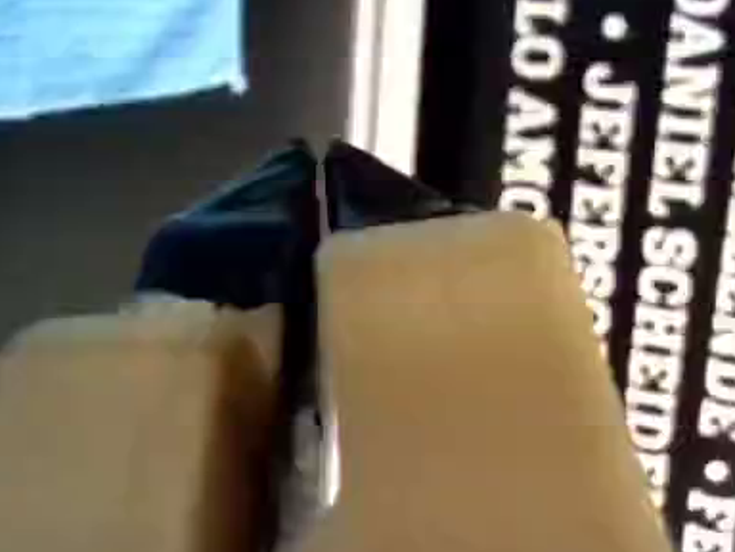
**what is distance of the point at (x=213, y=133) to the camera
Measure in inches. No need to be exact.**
Approximately 18 in.

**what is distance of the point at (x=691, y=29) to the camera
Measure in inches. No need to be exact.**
Approximately 21 in.

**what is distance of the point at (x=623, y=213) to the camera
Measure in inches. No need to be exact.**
Approximately 22 in.

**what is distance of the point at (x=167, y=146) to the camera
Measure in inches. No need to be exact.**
Approximately 17 in.

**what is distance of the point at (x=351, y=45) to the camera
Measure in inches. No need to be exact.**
Approximately 21 in.

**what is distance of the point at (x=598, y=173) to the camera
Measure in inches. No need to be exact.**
Approximately 22 in.

